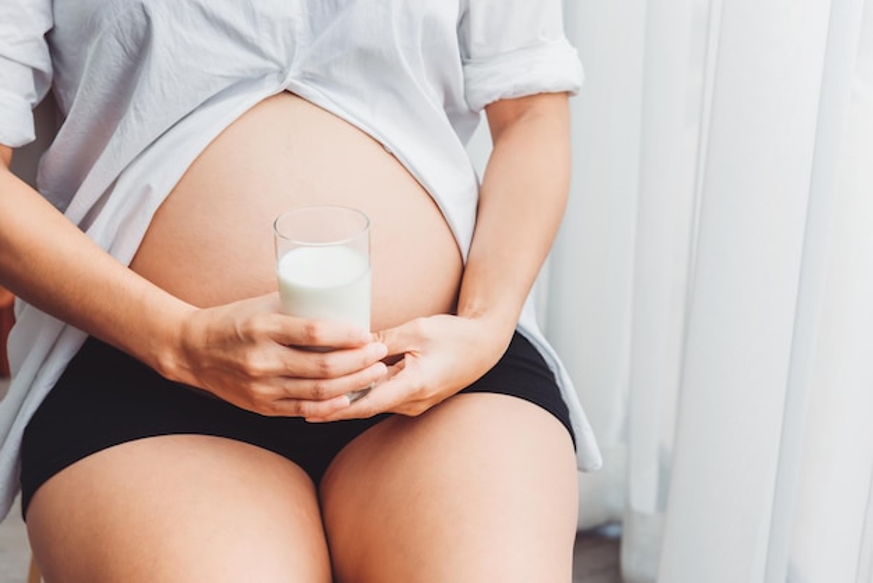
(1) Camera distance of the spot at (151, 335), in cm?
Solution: The camera is 127.1 centimetres from the spot at (151, 335).
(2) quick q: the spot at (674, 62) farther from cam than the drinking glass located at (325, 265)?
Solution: yes
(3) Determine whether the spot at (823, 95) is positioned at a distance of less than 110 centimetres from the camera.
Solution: no
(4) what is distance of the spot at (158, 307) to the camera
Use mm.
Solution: The depth is 1273 millimetres.
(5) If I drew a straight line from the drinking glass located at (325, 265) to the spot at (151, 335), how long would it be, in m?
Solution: Looks like 0.172 metres.
